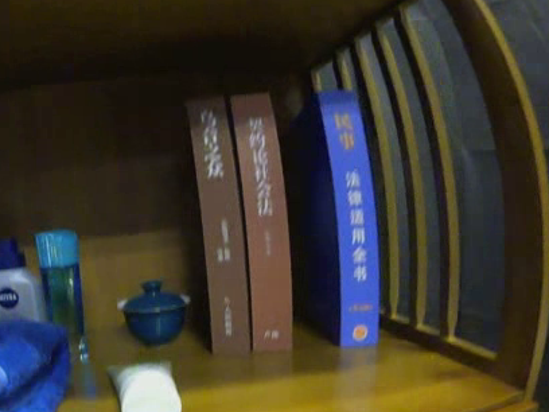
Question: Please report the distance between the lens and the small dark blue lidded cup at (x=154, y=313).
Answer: The z-distance from the camera to the small dark blue lidded cup at (x=154, y=313) is 407 mm.

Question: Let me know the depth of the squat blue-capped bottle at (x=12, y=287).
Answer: From the lens, the squat blue-capped bottle at (x=12, y=287) is about 381 mm away.

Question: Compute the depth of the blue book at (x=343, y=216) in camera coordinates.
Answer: The blue book at (x=343, y=216) is at a depth of 409 mm.

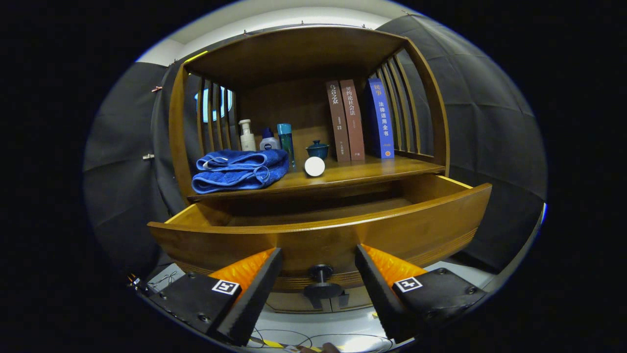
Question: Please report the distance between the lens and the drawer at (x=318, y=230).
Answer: The z-distance from the camera to the drawer at (x=318, y=230) is 133 mm.

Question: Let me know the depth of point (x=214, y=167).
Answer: From the lens, point (x=214, y=167) is about 273 mm away.

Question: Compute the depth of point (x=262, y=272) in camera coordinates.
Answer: Point (x=262, y=272) is at a depth of 90 mm.

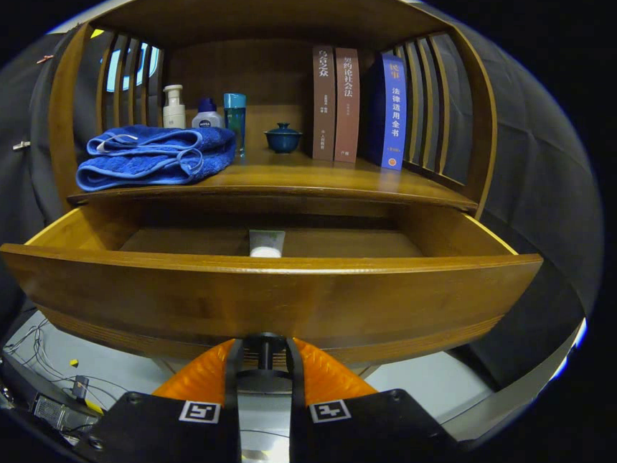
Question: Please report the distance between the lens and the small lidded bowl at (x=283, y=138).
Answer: The z-distance from the camera to the small lidded bowl at (x=283, y=138) is 412 mm.

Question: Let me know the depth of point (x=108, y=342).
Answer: From the lens, point (x=108, y=342) is about 109 mm away.

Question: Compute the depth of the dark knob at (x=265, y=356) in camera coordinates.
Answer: The dark knob at (x=265, y=356) is at a depth of 108 mm.

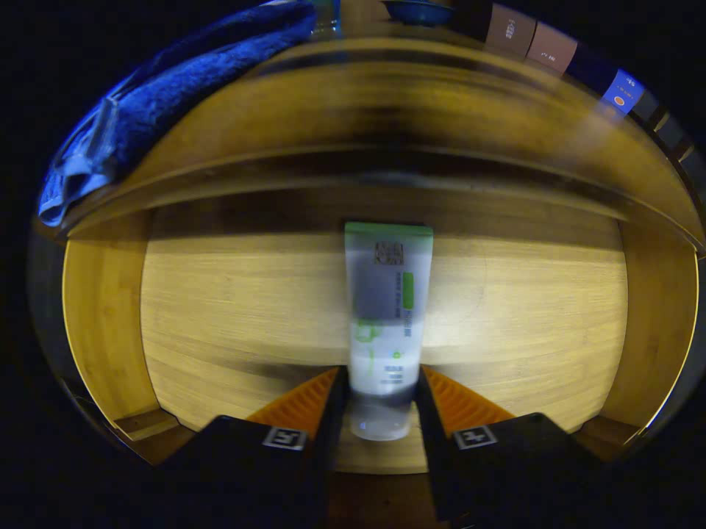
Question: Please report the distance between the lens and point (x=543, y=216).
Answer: The z-distance from the camera to point (x=543, y=216) is 135 mm.

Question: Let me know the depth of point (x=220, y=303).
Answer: From the lens, point (x=220, y=303) is about 161 mm away.

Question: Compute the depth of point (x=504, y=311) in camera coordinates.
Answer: Point (x=504, y=311) is at a depth of 133 mm.

